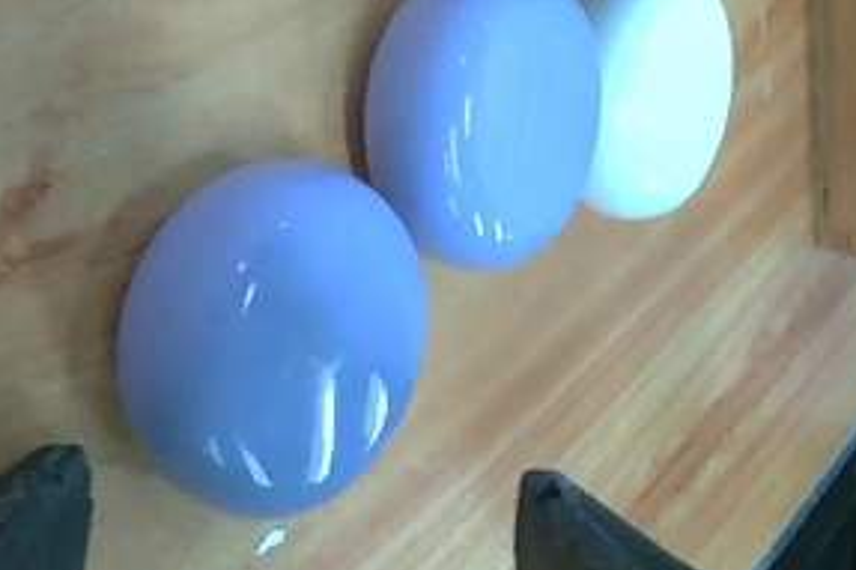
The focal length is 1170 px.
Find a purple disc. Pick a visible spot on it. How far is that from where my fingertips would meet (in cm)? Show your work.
Where the fingertips would meet: at (286, 487), depth ≈ 14.9 cm
Purple disc: at (269, 344), depth ≈ 14.7 cm
Ahead = object depth - fingertip depth = 14.7 - 14.9 = -0.2 cm
Right of the fingertips ≈ -0.2 cm
Down from the fingertips ≈ -1.8 cm
Straight-line distance = √(ahead² + right² + down²) = √((-0.2)² + (-0.2)² + (-1.8)²) = 1.8 cm
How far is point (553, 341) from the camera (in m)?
0.238
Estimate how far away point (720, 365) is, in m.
0.304
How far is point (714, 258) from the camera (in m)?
0.290
